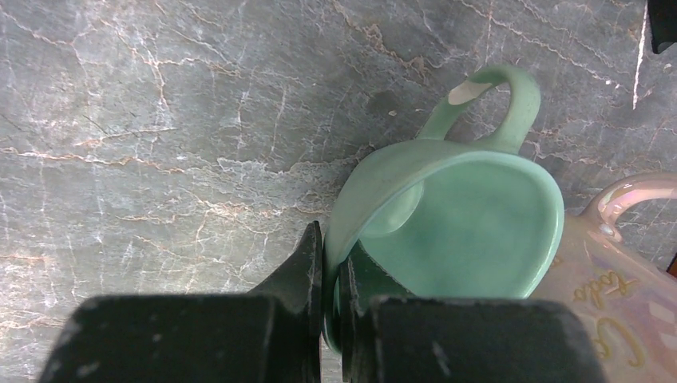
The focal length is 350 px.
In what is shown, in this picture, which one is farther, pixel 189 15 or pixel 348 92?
pixel 348 92

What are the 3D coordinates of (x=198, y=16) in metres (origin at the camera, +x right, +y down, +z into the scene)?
(-0.048, -0.061, 0.119)

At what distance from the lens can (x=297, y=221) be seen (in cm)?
16.6

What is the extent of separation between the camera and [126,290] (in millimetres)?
162

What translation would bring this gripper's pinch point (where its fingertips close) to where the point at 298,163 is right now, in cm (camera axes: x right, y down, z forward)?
(-1.5, -2.9, 0.3)

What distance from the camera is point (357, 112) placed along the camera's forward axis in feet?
0.486

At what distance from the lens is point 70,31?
11.2 centimetres

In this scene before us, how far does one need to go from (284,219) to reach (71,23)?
10.6 cm

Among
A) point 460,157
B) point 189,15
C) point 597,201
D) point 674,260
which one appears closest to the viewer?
point 460,157

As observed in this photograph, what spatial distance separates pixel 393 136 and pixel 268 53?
2.55 inches

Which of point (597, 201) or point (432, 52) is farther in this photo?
point (597, 201)

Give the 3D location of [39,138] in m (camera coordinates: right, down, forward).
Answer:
(-0.108, -0.020, 0.125)

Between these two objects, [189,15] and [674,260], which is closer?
[189,15]

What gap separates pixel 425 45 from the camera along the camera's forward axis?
0.142m

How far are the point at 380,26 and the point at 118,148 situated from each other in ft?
0.367

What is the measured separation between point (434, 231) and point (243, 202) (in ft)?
0.297

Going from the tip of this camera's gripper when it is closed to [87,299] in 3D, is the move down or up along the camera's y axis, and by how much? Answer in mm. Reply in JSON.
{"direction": "down", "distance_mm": 33}

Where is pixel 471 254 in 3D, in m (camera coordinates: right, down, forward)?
(0.058, 0.027, 0.149)

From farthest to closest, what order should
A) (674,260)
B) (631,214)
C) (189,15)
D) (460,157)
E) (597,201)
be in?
(674,260) → (631,214) → (597,201) → (189,15) → (460,157)

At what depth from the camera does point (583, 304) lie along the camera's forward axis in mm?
131

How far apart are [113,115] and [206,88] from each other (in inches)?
1.38

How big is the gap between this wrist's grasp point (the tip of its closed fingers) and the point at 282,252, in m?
0.037

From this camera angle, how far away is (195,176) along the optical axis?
0.474ft

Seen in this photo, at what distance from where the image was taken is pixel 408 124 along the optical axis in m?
0.156

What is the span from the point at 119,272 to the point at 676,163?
31.8cm

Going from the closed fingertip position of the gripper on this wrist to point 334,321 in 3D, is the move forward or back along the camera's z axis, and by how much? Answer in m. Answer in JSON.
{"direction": "back", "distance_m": 0.056}

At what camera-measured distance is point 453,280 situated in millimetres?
151
